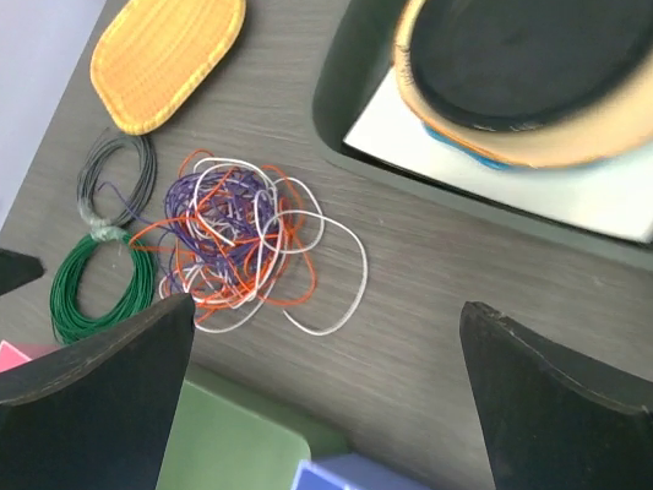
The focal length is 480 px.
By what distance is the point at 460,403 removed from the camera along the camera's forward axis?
307 mm

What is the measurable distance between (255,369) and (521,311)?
20.9 cm

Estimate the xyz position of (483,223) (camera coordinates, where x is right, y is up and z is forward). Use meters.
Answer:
(0.109, 0.015, 0.333)

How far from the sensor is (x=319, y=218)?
1.313 ft

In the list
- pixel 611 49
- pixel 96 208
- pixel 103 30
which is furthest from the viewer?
pixel 103 30

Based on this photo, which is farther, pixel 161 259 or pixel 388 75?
pixel 161 259

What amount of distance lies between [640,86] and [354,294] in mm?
221

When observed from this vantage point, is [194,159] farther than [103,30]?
No

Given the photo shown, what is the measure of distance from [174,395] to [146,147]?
446 mm

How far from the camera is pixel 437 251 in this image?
34.3 centimetres

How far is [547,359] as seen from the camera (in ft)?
0.30

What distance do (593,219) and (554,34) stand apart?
0.383ft

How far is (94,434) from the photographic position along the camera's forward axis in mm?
88

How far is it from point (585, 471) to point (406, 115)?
303 mm

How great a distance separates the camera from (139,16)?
582 mm

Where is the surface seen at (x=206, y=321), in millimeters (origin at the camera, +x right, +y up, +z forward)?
(-106, -68, 425)

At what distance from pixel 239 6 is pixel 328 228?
260 mm

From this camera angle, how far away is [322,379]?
35.7 cm

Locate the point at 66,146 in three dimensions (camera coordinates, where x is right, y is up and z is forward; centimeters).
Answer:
(-32.9, 12.5, 61.0)

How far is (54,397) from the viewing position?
0.08 m

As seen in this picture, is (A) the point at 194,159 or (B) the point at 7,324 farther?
(B) the point at 7,324

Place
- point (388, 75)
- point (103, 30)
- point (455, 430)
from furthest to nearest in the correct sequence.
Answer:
point (103, 30) → point (388, 75) → point (455, 430)

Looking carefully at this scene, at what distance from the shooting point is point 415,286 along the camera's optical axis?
344 mm
